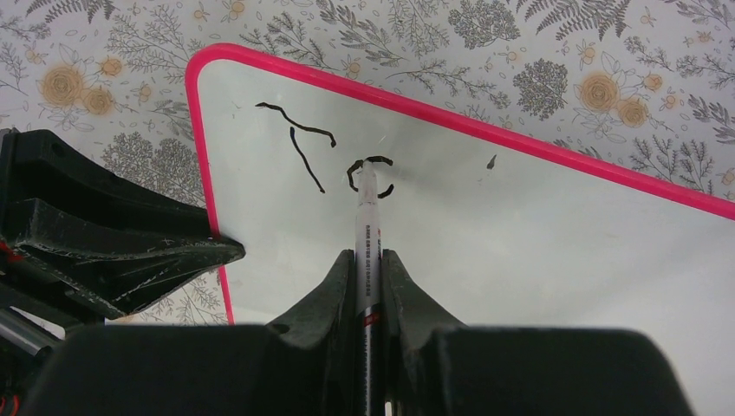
Query: From where this photo was taken, how far away is the spot at (29, 238)? (in meters) Number only.
Result: 0.155
Query: How far is the spot at (309, 263) from where the picture was taken? (in meters) Number only.
Result: 0.253
Query: Quick one: the spot at (557, 232) nearer the lens than the spot at (467, 354)?
Result: no
Query: Depth estimate for the spot at (178, 305), please. (in meters) Number only.
Result: 0.391
Query: Depth of the spot at (133, 22) from the viewer? (in meters) Number only.
Result: 0.391
Query: Give the depth of the spot at (678, 25) relative to the camera. (in meters) Number only.
Result: 0.386
